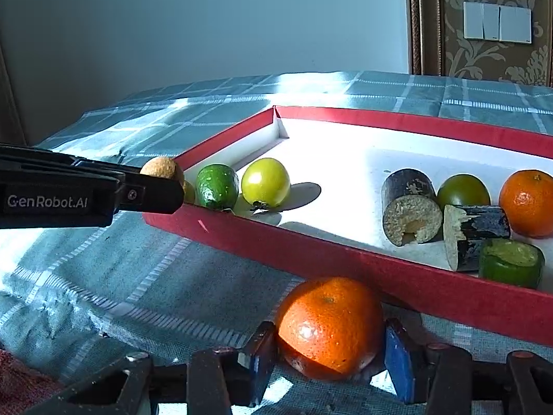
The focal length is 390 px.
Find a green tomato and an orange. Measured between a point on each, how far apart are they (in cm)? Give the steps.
Green tomato: pixel (265, 183), depth ≈ 25.3 cm
Orange: pixel (331, 322), depth ≈ 12.7 cm
Difference in the image plane ≈ 7.7 cm
Depth difference = 25.3 - 12.7 = 12.6 cm
Total distance = √(difference in the image plane² + depth difference²) = √(7.7² + 12.6²) = 14.8 cm
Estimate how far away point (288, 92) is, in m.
0.571
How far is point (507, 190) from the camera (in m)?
0.219
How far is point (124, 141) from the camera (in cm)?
47.2
